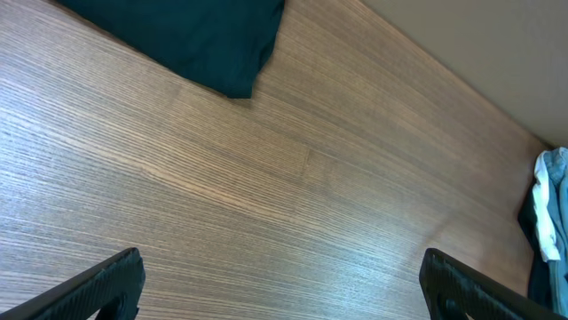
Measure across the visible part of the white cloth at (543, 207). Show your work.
Actual size ≈ 21.8 cm
Endpoints: (537, 158), (550, 260)
Size in pixels = sqrt((550 - 537)^2 + (260 - 158)^2) = 103 px
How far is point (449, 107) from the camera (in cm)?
52.1
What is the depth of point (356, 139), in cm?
39.8
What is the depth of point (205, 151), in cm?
29.7
